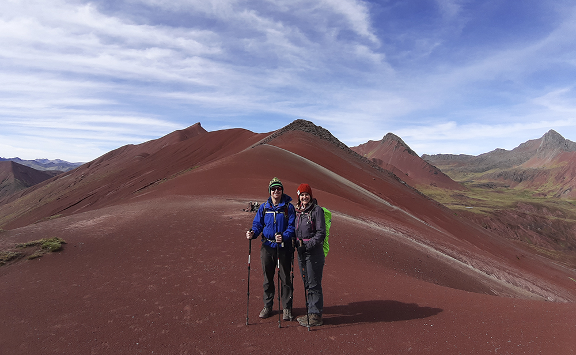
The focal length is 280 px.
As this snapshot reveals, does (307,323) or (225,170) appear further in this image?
(225,170)

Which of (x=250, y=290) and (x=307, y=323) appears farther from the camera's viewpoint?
(x=250, y=290)

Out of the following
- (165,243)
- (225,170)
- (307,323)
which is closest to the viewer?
(307,323)

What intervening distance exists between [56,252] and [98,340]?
4267 millimetres

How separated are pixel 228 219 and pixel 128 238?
3.25 meters

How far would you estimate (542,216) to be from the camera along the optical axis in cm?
5316

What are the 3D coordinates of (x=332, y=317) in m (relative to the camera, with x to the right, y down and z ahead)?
(0.73, 2.33, 4.68)

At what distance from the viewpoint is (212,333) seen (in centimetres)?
416

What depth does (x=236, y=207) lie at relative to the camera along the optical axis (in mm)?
12195

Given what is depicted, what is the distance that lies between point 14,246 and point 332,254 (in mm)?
8257

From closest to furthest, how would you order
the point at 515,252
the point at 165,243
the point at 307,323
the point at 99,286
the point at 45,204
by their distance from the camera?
the point at 307,323, the point at 99,286, the point at 165,243, the point at 515,252, the point at 45,204

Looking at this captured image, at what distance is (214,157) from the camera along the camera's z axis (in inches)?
1946

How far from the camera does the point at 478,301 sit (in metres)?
5.82

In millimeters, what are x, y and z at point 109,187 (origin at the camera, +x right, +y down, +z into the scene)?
(-26815, 1516, 42406)

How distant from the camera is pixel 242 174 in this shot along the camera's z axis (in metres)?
19.8

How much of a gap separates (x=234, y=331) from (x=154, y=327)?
1.24 meters

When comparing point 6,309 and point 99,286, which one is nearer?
point 6,309

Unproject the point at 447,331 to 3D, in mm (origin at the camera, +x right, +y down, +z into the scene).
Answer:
(2516, 2425, 4438)

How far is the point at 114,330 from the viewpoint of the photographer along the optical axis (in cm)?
419

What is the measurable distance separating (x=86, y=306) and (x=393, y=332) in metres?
5.10

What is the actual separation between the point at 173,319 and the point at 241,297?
4.03 feet

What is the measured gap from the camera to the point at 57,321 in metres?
4.38

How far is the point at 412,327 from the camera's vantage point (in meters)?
4.57
